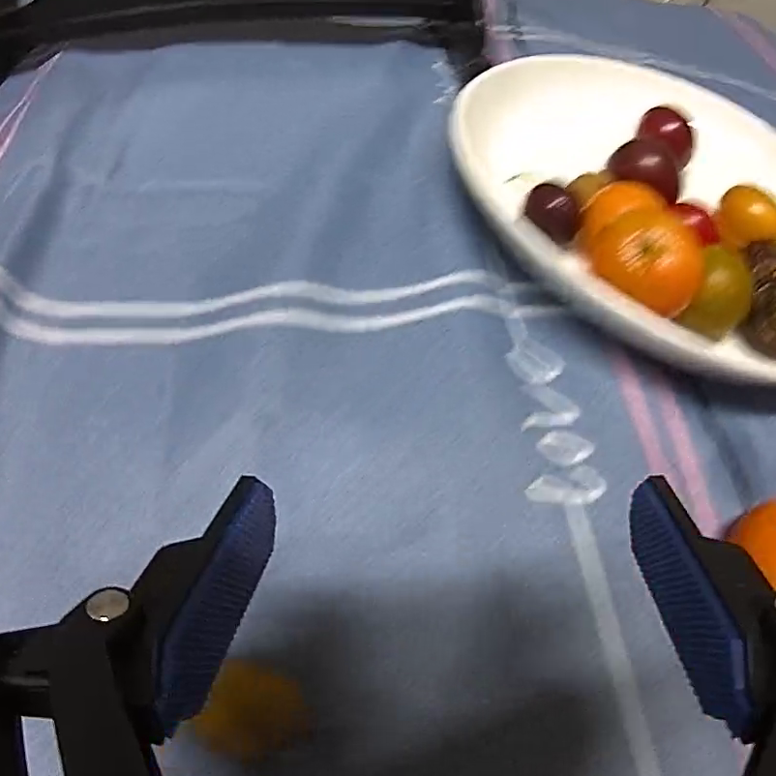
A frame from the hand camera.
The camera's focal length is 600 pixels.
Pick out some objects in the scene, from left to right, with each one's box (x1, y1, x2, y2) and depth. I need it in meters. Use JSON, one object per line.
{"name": "yellow fruit", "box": [192, 660, 310, 761], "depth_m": 0.115}
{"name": "orange fruit", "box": [577, 181, 668, 253], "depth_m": 0.234}
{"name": "orange fruit", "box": [588, 209, 704, 317], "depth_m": 0.200}
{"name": "red cherry tomato", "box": [672, 201, 719, 247], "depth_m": 0.254}
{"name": "green fruit", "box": [678, 246, 753, 340], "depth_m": 0.218}

